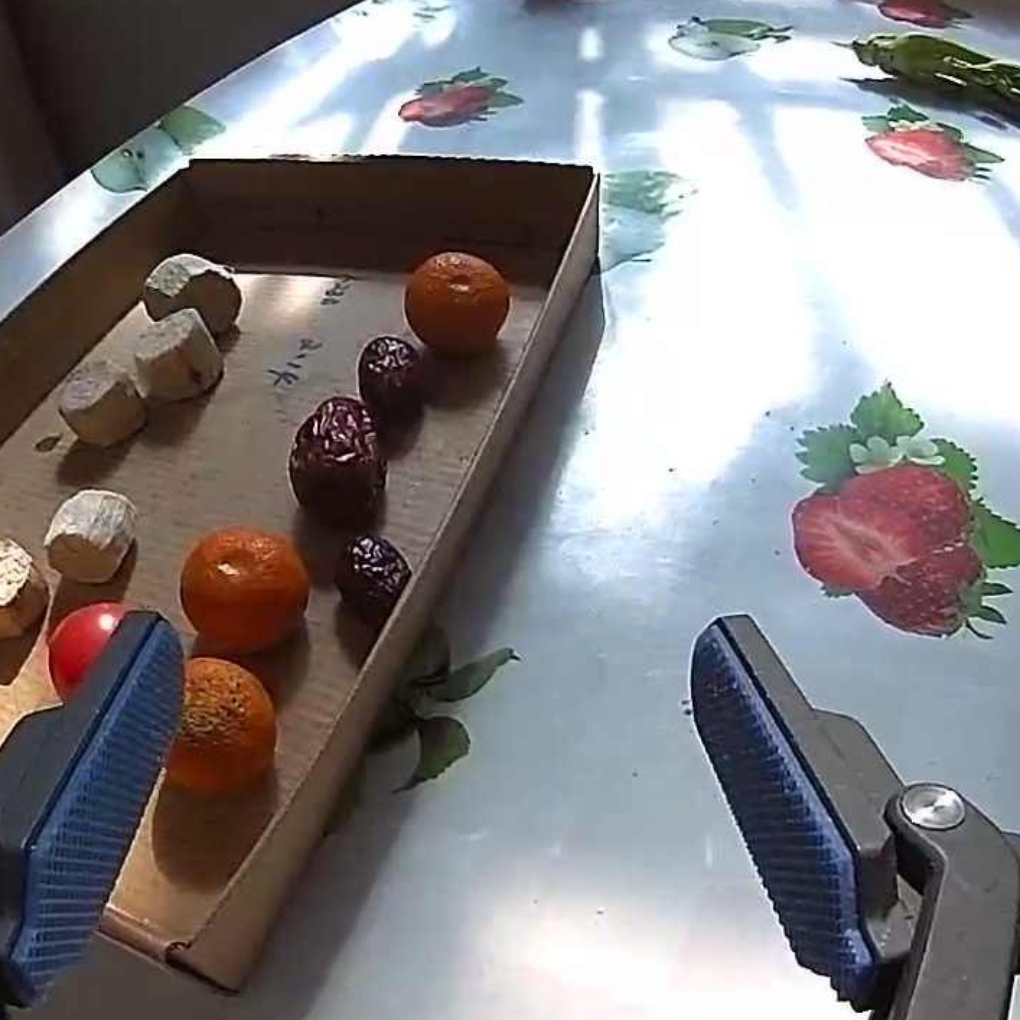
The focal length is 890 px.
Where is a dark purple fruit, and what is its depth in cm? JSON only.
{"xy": [339, 452], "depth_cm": 24.4}
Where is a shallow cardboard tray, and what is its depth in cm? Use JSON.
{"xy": [322, 244], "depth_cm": 38.1}
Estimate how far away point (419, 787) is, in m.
0.191
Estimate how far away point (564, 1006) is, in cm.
14.6
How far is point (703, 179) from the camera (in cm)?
38.2
